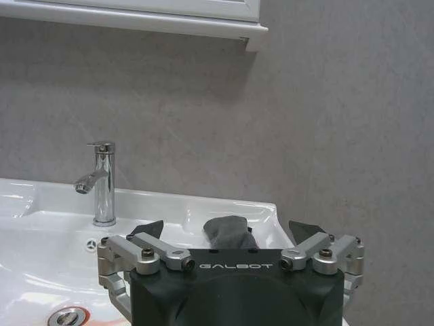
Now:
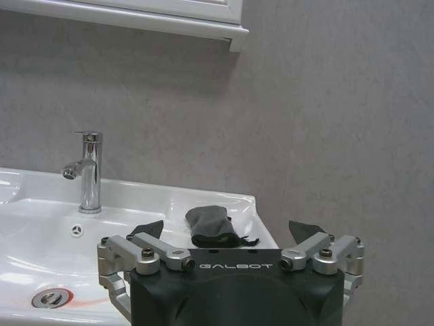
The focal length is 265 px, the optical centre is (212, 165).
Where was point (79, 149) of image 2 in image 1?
[91, 160]
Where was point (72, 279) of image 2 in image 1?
[89, 297]
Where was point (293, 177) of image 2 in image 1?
[316, 183]
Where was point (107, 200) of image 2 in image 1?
[122, 211]
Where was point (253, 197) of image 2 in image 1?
[274, 206]
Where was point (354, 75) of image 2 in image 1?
[382, 72]
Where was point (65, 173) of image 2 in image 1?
[78, 188]
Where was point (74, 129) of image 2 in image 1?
[86, 138]
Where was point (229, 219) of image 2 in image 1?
[250, 230]
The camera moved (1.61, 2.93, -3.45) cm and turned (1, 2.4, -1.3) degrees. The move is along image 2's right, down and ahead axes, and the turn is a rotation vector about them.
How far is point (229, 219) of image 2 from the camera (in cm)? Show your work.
Same point in image 1: (250, 230)
Lens distortion: small
With the camera's turn undone = (250, 230) rotated by (-1, -2.4, 1.3) degrees = (237, 235)
Shift in y = 235 - 219 = 16 px
Pixels from centre = 235 - 165 = 70 px
Depth = (focal length * move down - pixels from centre * move ahead) / shift = (265 * 2.93 - 70 * (-3.45)) / 16 = (776.45 - (-241.5)) / 16 = 1017.95 / 16 = 63.6 cm
